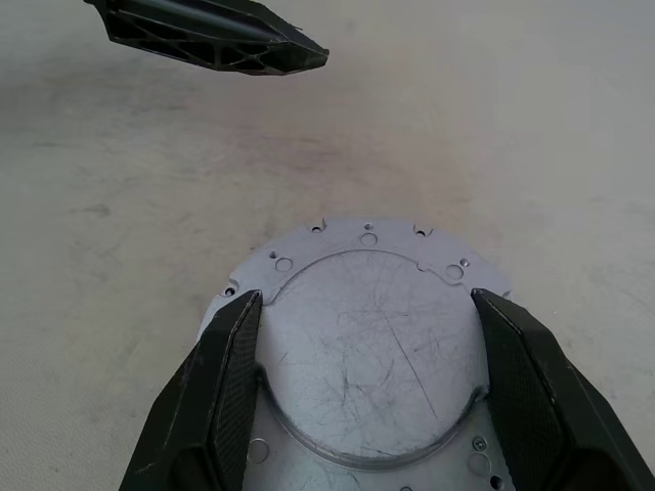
[request] Looking at this photo, what's the depth of the lid @ x=369, y=338? No need to be exact.
[reply] 4 inches
[request] how far away is the spot at pixel x=246, y=72 from the camera in this shot
No need to be exact.
[reply] 6 inches
[request] How far away does the spot at pixel x=568, y=294 sit from the point where this was shot? No need to be exact.
[reply] 5 inches
[request] what depth is the spot at pixel x=34, y=299 at
No need to be exact.
[reply] 5 inches
